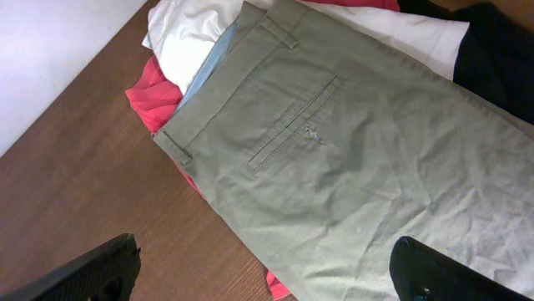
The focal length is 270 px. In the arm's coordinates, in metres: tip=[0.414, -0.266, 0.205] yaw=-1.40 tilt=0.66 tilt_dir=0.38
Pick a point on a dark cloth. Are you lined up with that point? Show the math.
Dark cloth: at (494, 67)
Going straight down, the gripper lands at: (293, 222)
Gap right in the picture ≈ 0.204 m
Gap up in the picture ≈ 0.154 m
Picture right, in the arm's axes = (cos(yaw), sin(yaw)) = (cos(-1.40), sin(-1.40)) = (0.170, -0.985)
Picture up, in the arm's axes = (-sin(yaw), cos(yaw)) = (0.985, 0.170)
Move = gap right · picture right + gap up · picture up = 0.204 · (0.170, -0.985) + 0.154 · (0.985, 0.170) = (0.186, -0.175) m
Goal = tip + move = (0.414, -0.266) + (0.186, -0.175) = (0.600, -0.441) m
Length of the move = √(0.186² + (-0.175)²) = 0.255 m
Lined up (within 0.02 m)? 0.255 ≥ 0.02, so no
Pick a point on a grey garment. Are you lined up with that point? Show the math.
Grey garment: at (344, 154)
Going straight down, the gripper lands at: (293, 222)
Gap right in the picture ≈ 0.051 m
Gap up in the picture ≈ 0.066 m
Picture right, in the arm's axes = (cos(yaw), sin(yaw)) = (cos(-1.40), sin(-1.40)) = (0.170, -0.985)
Picture up, in the arm's axes = (-sin(yaw), cos(yaw)) = (0.985, 0.170)
Move = gap right · picture right + gap up · picture up = 0.051 · (0.170, -0.985) + 0.066 · (0.985, 0.170) = (0.074, -0.039) m
Goal = tip + move = (0.414, -0.266) + (0.074, -0.039) = (0.488, -0.305) m
Length of the move = √(0.074² + (-0.039)²) = 0.084 m
Lined up (within 0.02 m)? 0.084 ≥ 0.02, so no
